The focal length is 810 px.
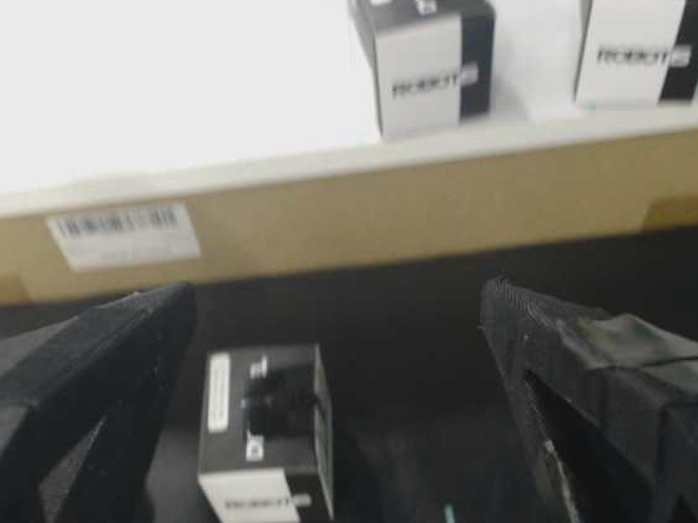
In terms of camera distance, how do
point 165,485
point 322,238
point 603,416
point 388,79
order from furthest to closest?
1. point 322,238
2. point 165,485
3. point 388,79
4. point 603,416

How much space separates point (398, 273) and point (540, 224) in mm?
80

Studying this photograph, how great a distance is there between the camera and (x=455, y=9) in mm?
314

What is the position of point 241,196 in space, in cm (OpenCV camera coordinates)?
(-5.3, -3.2, 39.9)

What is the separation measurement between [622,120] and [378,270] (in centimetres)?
15.1

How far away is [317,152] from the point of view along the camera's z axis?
35.1 cm

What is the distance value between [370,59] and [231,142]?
0.074 meters

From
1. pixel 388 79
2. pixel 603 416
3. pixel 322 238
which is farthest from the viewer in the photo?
pixel 322 238

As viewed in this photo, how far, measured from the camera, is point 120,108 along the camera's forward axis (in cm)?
37.9

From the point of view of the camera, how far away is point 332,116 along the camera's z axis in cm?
36.2

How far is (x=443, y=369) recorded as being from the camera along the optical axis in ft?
1.313

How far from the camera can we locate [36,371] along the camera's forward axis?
9.6 cm

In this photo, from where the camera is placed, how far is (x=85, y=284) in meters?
0.441

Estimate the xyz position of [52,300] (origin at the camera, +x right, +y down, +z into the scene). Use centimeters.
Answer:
(-16.6, 2.2, 45.0)

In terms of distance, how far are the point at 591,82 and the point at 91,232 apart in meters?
0.249

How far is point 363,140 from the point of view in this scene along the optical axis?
352 millimetres

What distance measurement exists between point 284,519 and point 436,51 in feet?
0.671

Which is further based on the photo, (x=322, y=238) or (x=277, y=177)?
(x=322, y=238)

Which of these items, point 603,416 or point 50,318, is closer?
point 603,416

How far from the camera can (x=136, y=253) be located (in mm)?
425

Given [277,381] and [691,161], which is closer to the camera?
[277,381]

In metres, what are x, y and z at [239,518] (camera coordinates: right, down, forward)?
(-0.047, 0.110, 0.342)

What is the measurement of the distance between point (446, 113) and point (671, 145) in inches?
5.01
